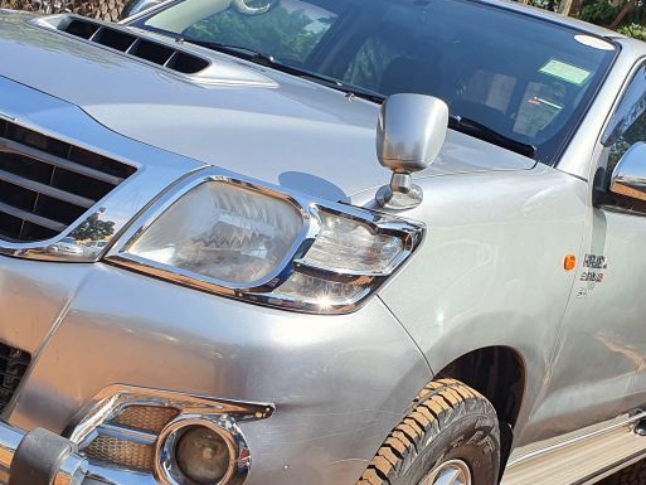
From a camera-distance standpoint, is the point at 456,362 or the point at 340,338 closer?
the point at 340,338

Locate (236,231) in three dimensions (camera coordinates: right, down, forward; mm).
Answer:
(-164, -21, 1995)

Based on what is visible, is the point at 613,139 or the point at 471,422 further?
the point at 613,139

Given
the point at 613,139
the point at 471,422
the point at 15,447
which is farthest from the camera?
the point at 613,139

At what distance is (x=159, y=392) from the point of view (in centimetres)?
187

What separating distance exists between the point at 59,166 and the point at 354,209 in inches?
22.6

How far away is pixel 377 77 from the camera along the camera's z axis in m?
3.33

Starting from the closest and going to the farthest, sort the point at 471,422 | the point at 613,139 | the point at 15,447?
the point at 15,447
the point at 471,422
the point at 613,139

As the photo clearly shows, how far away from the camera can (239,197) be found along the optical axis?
2011 millimetres

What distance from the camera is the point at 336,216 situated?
2016mm

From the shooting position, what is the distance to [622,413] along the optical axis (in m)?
3.86

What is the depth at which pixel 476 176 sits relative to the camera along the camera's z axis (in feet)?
8.11

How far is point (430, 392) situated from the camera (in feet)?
7.51

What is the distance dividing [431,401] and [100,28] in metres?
1.46

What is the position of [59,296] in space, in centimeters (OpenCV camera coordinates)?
(-48, 10, 192)

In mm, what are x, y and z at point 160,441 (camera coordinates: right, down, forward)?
(-290, 355, 1869)

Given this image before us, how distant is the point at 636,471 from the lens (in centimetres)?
471

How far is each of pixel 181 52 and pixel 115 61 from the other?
0.72 feet

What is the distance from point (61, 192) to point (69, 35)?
1.00 m

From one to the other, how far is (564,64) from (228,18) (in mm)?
1166

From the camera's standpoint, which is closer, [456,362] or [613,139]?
[456,362]

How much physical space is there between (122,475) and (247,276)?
0.42 m

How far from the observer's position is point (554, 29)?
3.48m
